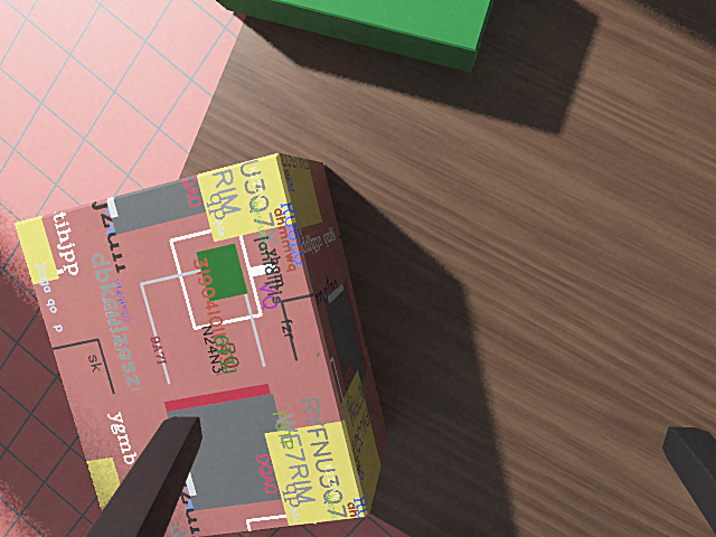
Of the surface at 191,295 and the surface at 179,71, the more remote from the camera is the surface at 179,71.
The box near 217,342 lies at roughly 130 mm from the camera.
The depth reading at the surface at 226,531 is 138 mm.
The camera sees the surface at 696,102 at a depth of 146 mm.
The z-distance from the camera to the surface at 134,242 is 130 mm.
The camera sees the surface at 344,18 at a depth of 135 mm.
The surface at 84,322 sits 136 mm from the camera.
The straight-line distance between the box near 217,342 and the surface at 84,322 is 36 mm.
